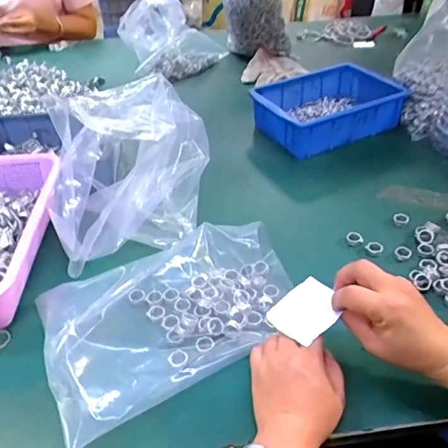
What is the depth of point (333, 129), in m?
0.824
